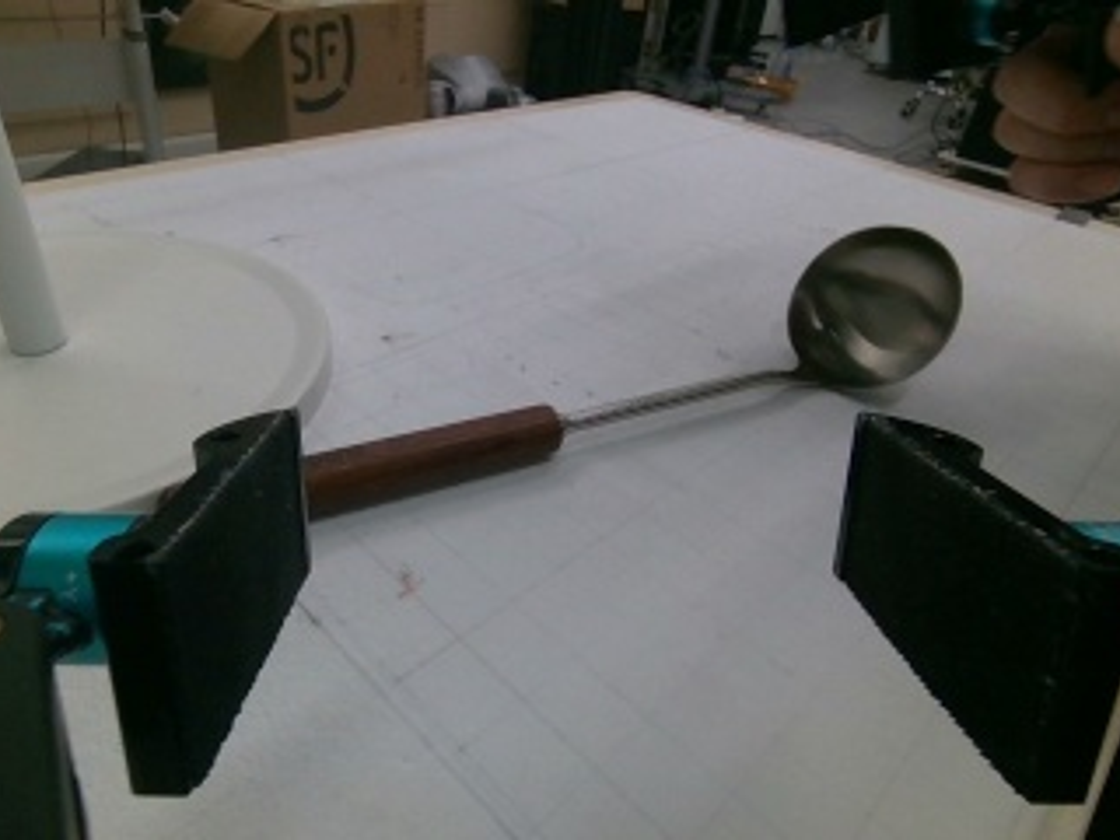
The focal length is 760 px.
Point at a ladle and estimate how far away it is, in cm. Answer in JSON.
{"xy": [873, 306], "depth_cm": 31.0}
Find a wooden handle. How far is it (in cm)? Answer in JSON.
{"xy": [369, 474], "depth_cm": 22.9}
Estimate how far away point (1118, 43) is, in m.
0.234
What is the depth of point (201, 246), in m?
0.351
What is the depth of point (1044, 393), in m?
0.329
